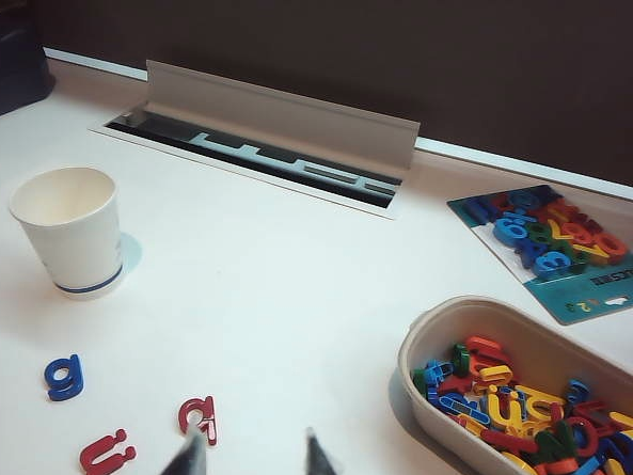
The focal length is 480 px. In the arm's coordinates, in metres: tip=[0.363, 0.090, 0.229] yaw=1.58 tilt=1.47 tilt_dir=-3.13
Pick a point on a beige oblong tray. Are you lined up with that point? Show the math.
Beige oblong tray: pixel (420, 359)
Going straight down, the gripper lands: below the image
Offset right in the image: about 0.095 m
Offset up in the image: about 0.165 m
Image right, in the arm's axes = (cos(yaw), sin(yaw)) = (cos(1.58), sin(1.58)) = (-0.009, 1.000)
Image up, in the arm's axes = (-sin(yaw), cos(yaw)) = (-1.000, -0.009)
Move = offset right * image right + offset up * image up = 0.095 * (-0.009, 1.000) + 0.165 * (-1.000, -0.009) = (-0.166, 0.094) m
Goal = tip + move = (0.363, 0.090) + (-0.166, 0.094) = (0.197, 0.184) m
Length of the move = sqrt((-0.166)^2 + 0.094^2) = 0.191 m
Lined up (within 0.02 m)? 0.191 >= 0.02, so no
